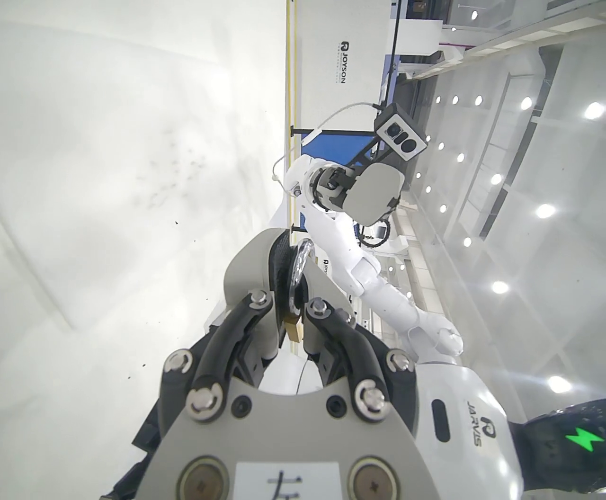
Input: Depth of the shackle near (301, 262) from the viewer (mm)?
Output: The depth is 123 mm.
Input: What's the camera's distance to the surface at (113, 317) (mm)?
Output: Roughly 205 mm.
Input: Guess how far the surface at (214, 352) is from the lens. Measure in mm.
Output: 69 mm from the camera.
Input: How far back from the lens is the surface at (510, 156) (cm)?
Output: About 345.8 cm.
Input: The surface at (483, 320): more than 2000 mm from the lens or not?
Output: Yes
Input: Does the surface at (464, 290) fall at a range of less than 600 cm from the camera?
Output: Yes
